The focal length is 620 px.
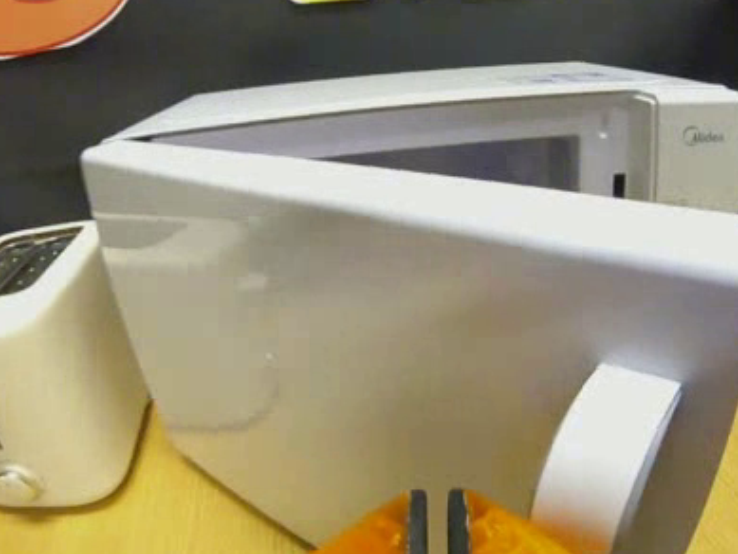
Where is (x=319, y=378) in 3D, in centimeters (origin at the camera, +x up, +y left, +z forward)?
(-4.0, 1.8, 20.7)

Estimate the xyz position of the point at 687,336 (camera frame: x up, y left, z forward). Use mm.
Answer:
(-15, -67, 115)

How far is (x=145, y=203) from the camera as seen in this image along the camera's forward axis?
24.7cm

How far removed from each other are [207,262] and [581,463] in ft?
0.528

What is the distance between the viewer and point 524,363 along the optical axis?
145 millimetres

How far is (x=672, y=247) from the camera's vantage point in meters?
0.113

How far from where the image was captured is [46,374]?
308 mm

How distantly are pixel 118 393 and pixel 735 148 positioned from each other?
0.448m

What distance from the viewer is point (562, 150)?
1.207 ft

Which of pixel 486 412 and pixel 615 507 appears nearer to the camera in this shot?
pixel 615 507

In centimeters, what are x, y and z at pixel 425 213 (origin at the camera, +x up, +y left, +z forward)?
(1.8, -1.4, 14.8)

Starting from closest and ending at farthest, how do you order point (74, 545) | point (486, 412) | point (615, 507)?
point (615, 507) → point (486, 412) → point (74, 545)

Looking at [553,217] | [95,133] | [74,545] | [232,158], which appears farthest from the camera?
[95,133]

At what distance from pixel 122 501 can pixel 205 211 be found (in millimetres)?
262

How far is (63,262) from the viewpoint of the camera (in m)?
0.365

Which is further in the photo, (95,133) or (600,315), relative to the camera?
(95,133)

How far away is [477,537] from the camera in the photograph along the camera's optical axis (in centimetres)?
11.7

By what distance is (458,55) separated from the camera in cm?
68.3

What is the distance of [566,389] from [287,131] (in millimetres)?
234

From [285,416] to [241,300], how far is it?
0.057 m

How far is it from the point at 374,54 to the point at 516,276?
2.000 ft

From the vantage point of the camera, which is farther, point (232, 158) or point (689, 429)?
point (232, 158)

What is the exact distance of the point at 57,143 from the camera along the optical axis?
0.618 meters
